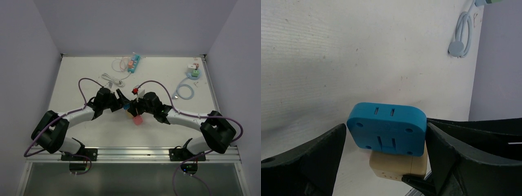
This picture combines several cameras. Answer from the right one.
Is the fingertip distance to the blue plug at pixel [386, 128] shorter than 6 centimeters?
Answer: yes
